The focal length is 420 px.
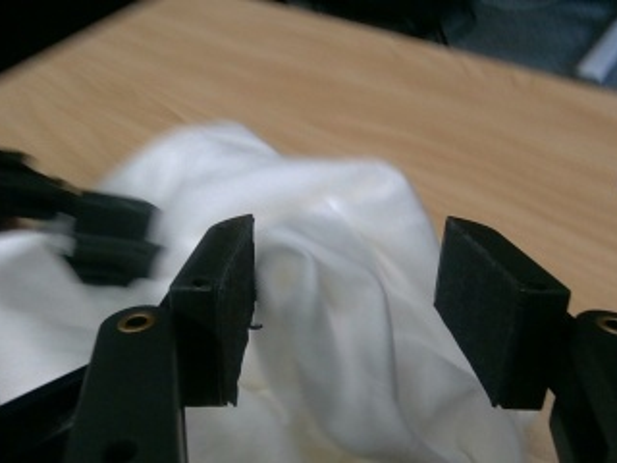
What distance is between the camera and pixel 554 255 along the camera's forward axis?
23.2 cm

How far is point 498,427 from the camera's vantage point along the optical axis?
0.554 ft

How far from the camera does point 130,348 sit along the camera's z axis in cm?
6.1

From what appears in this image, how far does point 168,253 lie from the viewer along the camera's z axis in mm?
197

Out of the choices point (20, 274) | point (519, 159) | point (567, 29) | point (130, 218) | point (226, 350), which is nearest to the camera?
point (226, 350)

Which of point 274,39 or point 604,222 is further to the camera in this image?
point 274,39

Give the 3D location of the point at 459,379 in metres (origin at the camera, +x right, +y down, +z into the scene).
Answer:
(0.063, 0.061, 0.174)

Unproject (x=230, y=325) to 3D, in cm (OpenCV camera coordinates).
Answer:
(-1.5, 1.8, 7.9)

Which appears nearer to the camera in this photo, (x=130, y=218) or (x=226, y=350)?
(x=226, y=350)

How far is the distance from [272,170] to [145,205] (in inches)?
2.55

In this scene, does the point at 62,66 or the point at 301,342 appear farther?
the point at 62,66

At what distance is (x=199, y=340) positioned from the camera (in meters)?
0.072

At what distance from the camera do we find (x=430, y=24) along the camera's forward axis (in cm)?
159.6

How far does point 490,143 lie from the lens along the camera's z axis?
29.3 cm

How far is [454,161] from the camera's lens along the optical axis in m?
0.286

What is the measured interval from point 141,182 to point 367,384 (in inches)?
6.44

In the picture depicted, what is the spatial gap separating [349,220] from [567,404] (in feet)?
0.463

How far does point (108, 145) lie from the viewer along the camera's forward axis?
1.112 feet

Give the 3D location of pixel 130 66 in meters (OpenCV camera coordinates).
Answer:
(-0.182, -0.169, 0.425)

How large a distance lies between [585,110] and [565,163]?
0.204 feet

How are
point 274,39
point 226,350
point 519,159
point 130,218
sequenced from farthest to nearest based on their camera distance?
1. point 274,39
2. point 519,159
3. point 130,218
4. point 226,350

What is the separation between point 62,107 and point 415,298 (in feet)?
1.222

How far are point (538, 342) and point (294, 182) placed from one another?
15.2 cm
